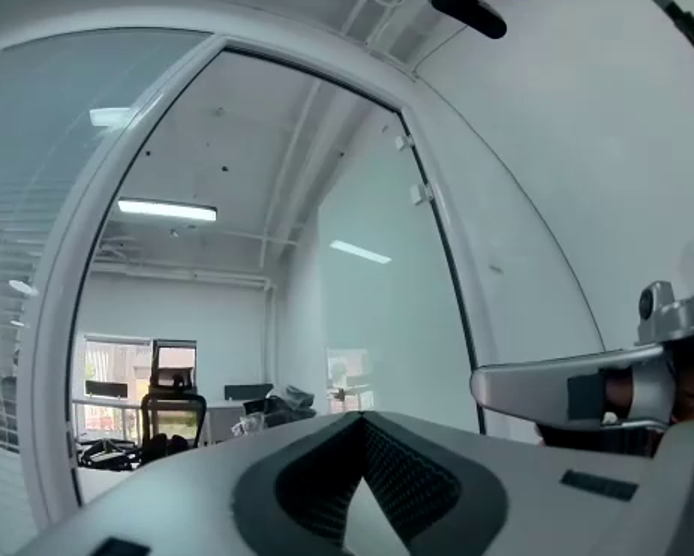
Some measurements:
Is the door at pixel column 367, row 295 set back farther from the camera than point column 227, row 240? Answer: Nope.
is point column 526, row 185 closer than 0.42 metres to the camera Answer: Nope.
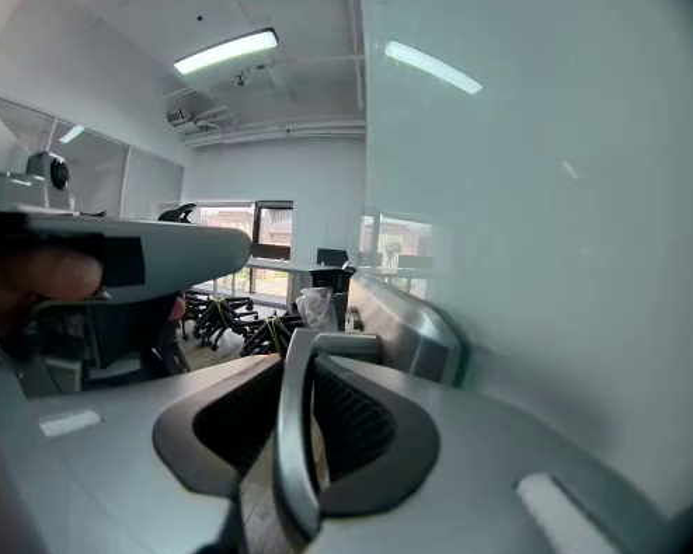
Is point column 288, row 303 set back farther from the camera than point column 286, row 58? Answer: Yep.
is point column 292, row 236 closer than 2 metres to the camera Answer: Nope.
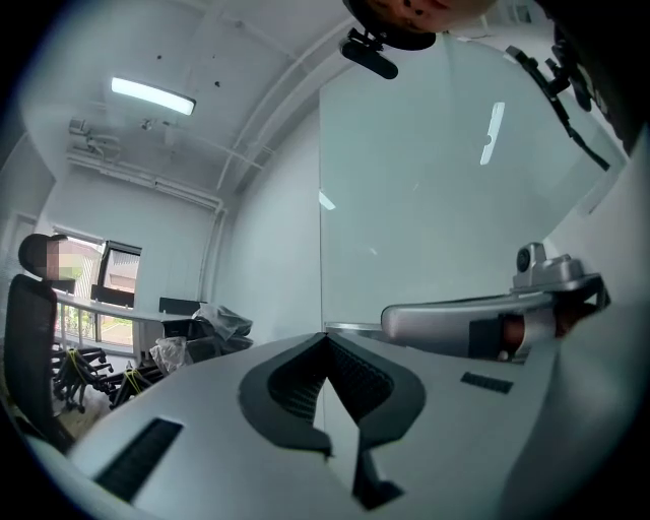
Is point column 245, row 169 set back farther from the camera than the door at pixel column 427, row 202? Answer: Yep.
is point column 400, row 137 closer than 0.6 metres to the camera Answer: Yep.
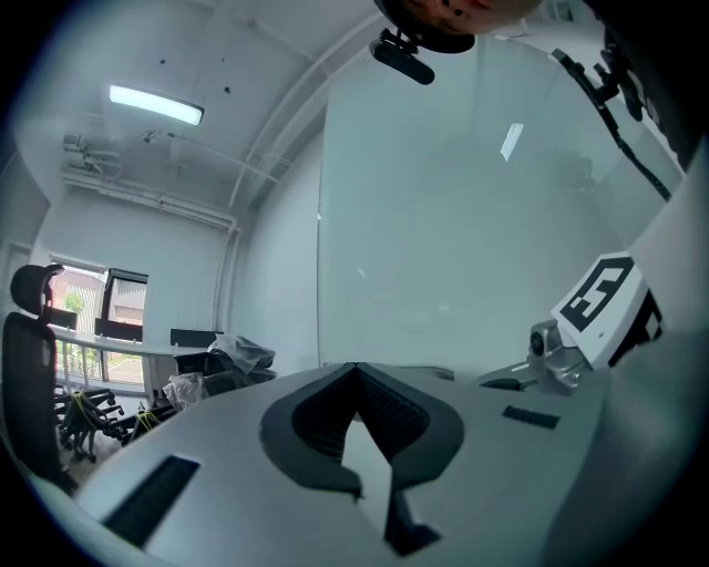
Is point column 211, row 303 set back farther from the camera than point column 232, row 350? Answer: Yep.
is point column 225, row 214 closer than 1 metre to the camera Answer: Nope.
